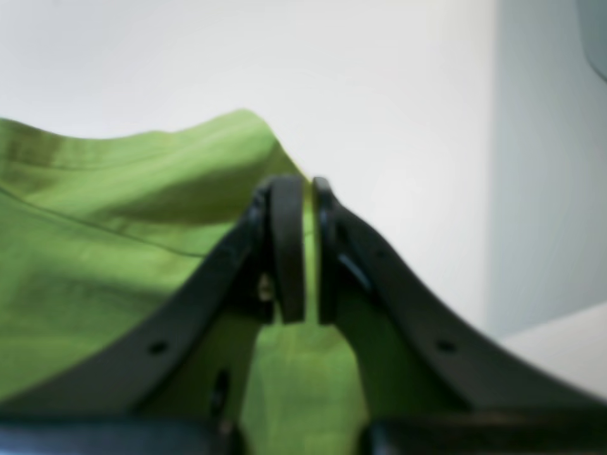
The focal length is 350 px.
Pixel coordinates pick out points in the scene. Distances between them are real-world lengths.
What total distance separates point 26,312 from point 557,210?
0.904ft

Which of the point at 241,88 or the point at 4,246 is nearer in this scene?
the point at 4,246

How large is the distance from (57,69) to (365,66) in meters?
0.179

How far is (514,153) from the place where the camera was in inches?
8.26

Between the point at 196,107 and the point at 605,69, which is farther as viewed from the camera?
the point at 605,69

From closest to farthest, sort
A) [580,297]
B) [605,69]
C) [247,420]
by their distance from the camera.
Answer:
[247,420] → [580,297] → [605,69]

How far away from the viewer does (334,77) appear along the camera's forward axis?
0.702 ft

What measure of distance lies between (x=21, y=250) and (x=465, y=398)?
7.46 inches

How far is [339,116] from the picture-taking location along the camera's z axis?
20.4 cm

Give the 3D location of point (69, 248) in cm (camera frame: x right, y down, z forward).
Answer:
(-10.9, 1.0, 16.2)

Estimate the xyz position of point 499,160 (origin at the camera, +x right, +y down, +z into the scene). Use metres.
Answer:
(0.117, -0.040, 0.207)

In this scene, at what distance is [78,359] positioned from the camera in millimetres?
144

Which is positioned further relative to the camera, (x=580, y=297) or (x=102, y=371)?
(x=580, y=297)

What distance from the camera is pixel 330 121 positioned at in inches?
7.95

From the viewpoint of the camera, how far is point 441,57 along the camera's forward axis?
231mm

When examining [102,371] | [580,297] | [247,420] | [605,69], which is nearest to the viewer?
[102,371]

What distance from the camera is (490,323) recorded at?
6.71 inches

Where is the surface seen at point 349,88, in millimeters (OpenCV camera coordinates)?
(29, -85, 212)

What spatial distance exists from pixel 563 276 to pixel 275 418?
165 mm

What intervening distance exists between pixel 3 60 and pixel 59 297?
141 mm

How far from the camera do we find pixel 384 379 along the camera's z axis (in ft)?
0.238

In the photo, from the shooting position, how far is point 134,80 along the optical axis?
196mm

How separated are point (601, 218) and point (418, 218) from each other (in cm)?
11.4
